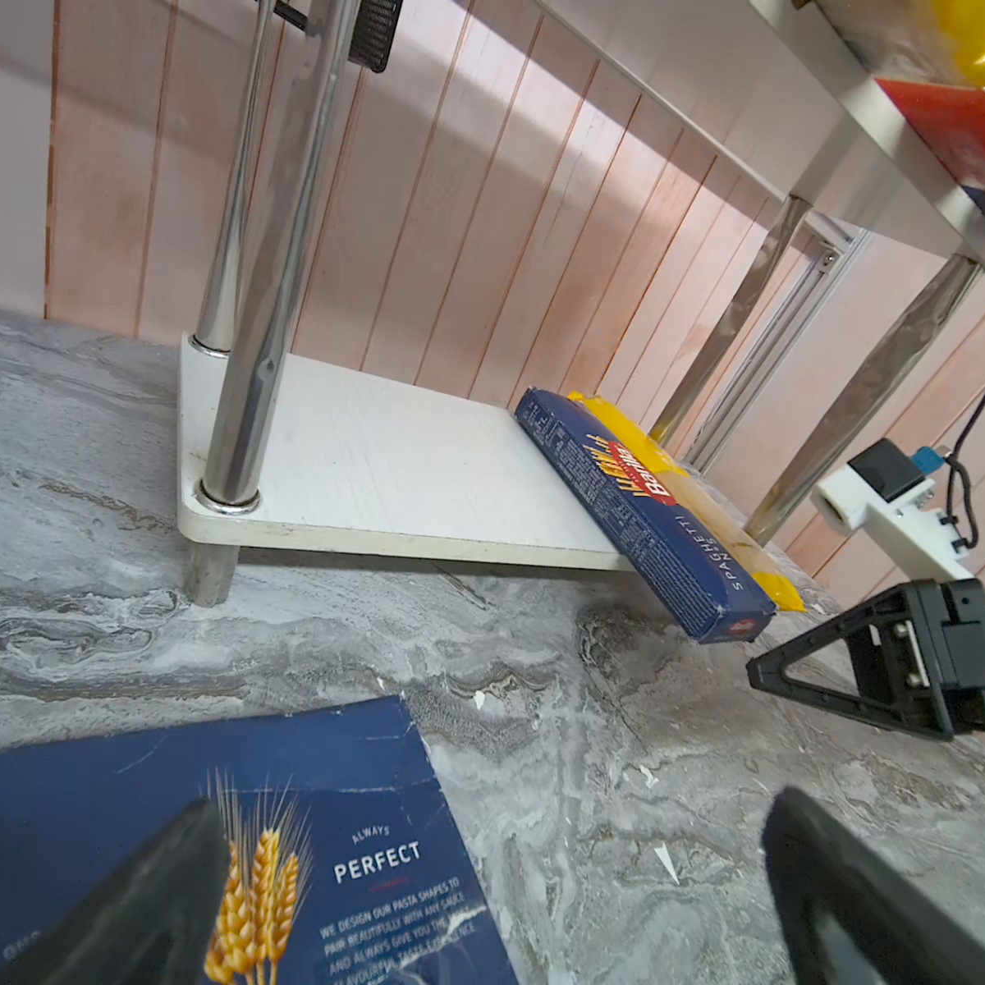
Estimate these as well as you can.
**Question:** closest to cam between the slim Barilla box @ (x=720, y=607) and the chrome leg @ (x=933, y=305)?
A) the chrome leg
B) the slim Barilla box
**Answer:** B

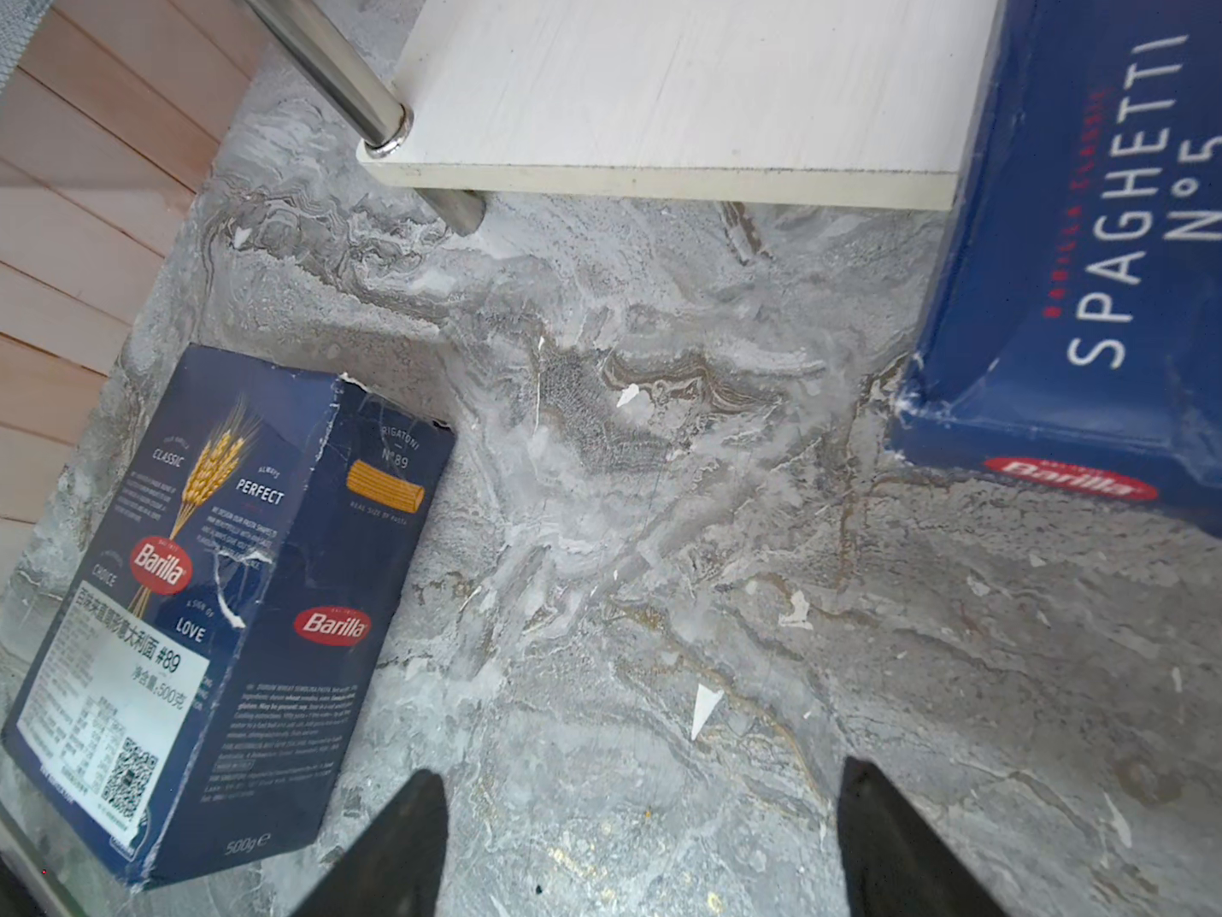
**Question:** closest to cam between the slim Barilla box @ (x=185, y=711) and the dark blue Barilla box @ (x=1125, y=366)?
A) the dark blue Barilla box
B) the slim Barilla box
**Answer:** A

